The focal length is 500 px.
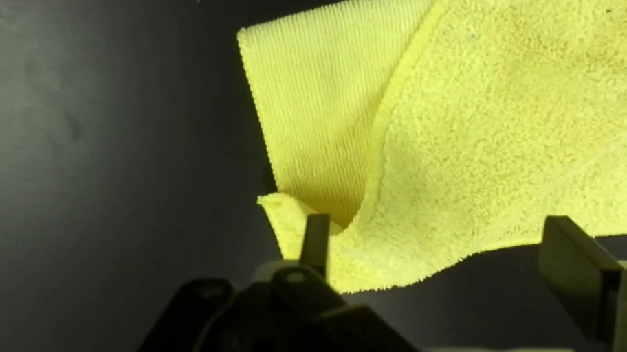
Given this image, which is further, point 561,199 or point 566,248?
point 561,199

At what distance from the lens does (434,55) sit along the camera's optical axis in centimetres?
20.5

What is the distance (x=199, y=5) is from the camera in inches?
8.48

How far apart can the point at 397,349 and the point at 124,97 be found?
0.608ft

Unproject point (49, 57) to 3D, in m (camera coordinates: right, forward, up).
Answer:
(-0.114, 0.228, 0.052)

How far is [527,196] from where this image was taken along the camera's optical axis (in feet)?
0.70

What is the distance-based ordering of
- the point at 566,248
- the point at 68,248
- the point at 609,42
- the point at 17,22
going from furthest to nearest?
the point at 68,248, the point at 17,22, the point at 609,42, the point at 566,248

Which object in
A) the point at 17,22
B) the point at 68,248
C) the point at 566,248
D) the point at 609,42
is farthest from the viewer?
the point at 68,248

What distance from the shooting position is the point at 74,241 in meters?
0.26

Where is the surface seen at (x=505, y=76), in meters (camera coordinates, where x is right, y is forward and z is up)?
(0.080, 0.205, 0.042)

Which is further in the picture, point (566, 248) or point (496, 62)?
point (496, 62)

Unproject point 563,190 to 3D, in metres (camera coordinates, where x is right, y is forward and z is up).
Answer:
(0.108, 0.212, -0.006)

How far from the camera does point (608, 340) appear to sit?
0.406ft

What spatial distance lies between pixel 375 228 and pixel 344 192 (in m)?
0.02

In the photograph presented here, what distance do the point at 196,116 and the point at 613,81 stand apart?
17.7 cm

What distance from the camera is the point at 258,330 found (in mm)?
115

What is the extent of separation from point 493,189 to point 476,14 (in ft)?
0.24

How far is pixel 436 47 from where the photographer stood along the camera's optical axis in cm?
20.5

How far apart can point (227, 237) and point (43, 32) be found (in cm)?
12.0

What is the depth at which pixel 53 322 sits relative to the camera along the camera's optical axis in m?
0.27

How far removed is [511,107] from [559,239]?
3.00 inches

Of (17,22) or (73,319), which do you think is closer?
(17,22)

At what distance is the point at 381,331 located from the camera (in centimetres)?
9.4
